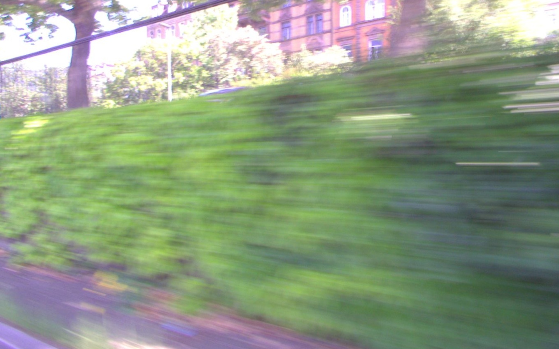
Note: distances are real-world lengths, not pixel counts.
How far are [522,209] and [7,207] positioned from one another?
6.29 metres

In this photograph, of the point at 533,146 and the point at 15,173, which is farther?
the point at 15,173

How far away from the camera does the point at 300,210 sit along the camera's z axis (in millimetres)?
2960

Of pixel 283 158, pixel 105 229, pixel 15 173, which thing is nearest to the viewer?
pixel 283 158

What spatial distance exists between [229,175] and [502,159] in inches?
83.2

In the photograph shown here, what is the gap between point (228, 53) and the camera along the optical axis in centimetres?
377

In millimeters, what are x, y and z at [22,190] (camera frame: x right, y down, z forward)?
(-3400, 193, 5516)

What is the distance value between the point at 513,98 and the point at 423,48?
702 millimetres

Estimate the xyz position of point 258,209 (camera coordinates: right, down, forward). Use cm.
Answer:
(-16, 27, 326)

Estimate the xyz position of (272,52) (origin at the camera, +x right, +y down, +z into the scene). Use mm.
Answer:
(-58, -1025, 3508)

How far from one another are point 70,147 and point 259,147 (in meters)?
2.66

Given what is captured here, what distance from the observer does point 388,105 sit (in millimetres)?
2634

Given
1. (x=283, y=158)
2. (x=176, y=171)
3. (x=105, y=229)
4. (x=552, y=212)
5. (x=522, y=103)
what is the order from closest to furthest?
1. (x=522, y=103)
2. (x=552, y=212)
3. (x=283, y=158)
4. (x=176, y=171)
5. (x=105, y=229)

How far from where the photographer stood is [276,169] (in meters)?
3.15

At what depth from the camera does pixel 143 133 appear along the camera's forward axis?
4.06 m

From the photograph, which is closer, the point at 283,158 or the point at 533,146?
the point at 533,146

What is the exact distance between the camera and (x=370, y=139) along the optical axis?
7.90 ft

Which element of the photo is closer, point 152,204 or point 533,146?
point 533,146

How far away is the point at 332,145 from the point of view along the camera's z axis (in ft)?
9.25

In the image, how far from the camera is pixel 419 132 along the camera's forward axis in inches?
95.5

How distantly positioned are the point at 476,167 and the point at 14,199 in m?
5.72

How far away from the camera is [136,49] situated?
14.8 feet

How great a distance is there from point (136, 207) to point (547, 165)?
12.0ft
